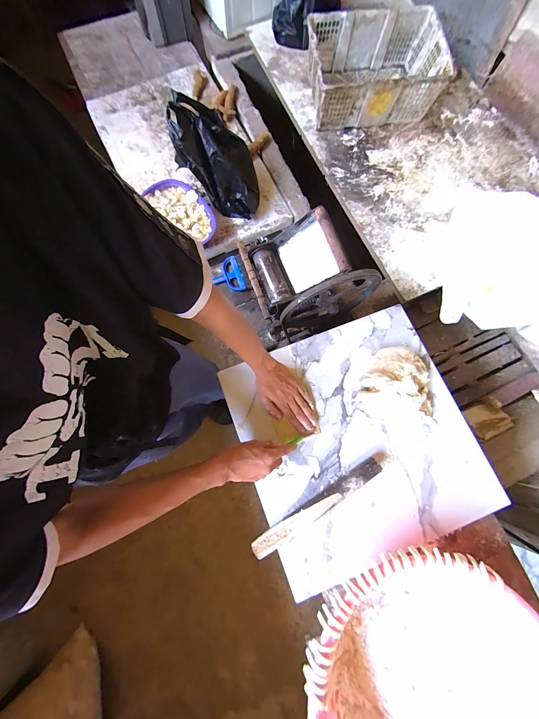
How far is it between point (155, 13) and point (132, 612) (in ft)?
8.551

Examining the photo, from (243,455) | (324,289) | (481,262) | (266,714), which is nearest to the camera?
(243,455)

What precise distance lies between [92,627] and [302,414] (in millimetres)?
1590

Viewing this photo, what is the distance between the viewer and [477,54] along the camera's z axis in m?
1.144

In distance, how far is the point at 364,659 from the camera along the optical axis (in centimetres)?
50.9

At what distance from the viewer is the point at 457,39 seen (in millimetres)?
1142

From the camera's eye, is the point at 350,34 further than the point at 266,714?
No

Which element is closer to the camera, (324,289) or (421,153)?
(324,289)

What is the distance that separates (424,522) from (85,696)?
1558mm

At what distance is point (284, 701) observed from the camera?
1.171 m

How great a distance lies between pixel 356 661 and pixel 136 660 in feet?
4.263

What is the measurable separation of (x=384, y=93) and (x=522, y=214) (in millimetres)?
628

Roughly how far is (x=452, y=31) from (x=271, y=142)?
3.209 ft

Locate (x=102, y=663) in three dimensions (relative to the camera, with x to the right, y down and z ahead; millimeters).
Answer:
(-762, 1382, 1177)

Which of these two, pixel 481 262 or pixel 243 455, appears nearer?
pixel 243 455

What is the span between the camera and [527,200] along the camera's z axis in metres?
0.854

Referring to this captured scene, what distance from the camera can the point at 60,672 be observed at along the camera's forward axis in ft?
3.489

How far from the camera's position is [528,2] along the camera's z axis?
0.896 metres

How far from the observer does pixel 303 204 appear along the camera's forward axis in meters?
0.994

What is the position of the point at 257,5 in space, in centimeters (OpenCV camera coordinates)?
(-5.2, -148.2, 105.9)

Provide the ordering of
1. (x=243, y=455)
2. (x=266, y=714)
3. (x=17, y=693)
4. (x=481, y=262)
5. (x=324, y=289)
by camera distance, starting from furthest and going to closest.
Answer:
(x=266, y=714), (x=17, y=693), (x=481, y=262), (x=324, y=289), (x=243, y=455)

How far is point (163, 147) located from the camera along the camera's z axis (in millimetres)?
1028

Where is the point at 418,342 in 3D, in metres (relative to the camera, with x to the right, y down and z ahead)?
(0.364, -0.043, 0.645)
